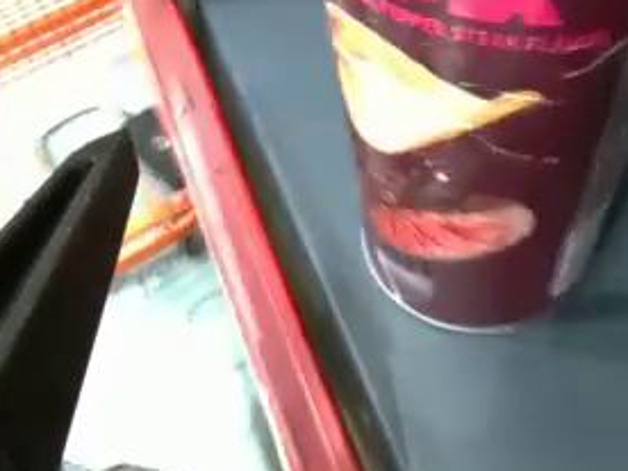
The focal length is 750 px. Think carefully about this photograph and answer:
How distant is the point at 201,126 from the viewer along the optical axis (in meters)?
0.262

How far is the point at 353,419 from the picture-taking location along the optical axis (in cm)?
20.0

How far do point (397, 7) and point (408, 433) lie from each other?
11.8 cm

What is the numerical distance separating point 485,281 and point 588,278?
0.156 ft

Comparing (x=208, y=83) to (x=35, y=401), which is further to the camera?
(x=208, y=83)

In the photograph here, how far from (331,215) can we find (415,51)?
0.112 metres

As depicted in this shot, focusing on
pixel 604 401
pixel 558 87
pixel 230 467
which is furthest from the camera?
pixel 230 467

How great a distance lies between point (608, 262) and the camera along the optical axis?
209 millimetres

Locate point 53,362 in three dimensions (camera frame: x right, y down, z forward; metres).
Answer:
(-0.031, 0.015, 0.093)

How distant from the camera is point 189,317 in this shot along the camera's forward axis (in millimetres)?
1165

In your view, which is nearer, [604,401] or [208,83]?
[604,401]

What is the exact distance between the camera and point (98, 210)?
10.8 centimetres

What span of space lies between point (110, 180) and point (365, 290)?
0.382ft

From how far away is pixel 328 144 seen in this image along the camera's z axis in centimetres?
24.4

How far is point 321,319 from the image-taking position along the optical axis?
0.215 meters

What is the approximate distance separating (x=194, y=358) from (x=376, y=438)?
0.954 meters

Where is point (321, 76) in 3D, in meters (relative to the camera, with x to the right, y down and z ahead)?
(0.003, -0.056, 0.259)

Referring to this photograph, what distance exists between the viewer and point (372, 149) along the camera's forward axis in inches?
6.22

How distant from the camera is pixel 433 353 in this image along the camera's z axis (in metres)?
0.204

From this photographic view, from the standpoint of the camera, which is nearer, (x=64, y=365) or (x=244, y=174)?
(x=64, y=365)

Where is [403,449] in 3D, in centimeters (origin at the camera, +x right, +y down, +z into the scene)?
(2.3, 5.4, 19.3)

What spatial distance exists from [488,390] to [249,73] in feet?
0.455

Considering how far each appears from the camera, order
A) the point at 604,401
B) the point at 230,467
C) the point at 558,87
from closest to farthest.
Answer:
the point at 558,87
the point at 604,401
the point at 230,467
